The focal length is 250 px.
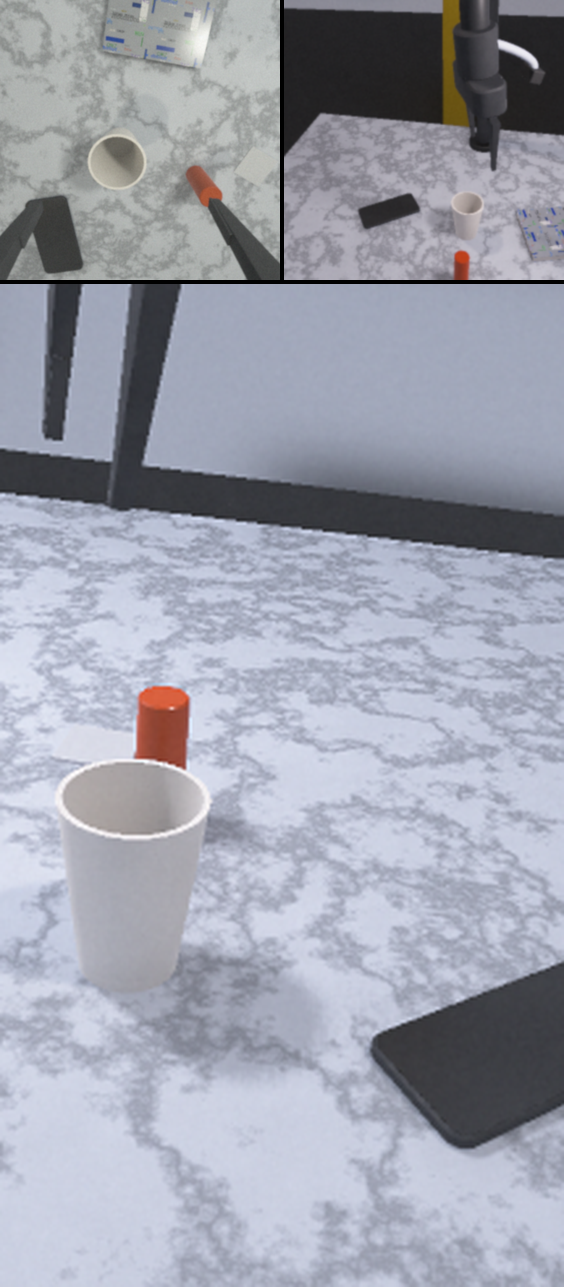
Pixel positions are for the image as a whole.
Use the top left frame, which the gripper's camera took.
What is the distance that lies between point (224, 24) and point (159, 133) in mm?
181

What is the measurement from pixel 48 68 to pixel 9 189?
8.43 inches

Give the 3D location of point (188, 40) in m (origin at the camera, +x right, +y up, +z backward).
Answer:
(0.067, 0.138, -0.362)

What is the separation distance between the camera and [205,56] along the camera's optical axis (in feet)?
1.260

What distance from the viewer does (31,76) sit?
1.244 feet

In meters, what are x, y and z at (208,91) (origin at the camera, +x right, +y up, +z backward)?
(0.104, 0.074, -0.396)

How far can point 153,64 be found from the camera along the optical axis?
38.3 centimetres

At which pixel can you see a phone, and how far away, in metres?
(57, 236), 0.435 metres

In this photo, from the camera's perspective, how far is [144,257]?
461mm

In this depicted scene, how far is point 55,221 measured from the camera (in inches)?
16.85

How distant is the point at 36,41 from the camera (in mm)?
368

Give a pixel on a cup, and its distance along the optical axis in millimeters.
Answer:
(117,160), 397 millimeters

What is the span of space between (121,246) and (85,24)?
37.1cm

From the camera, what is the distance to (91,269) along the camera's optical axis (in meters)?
0.463

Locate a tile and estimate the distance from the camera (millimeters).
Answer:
(255,165), 425 millimeters

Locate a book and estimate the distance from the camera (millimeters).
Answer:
(161, 18), 354 millimeters

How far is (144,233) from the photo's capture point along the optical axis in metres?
0.449

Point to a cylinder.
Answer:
(203, 185)
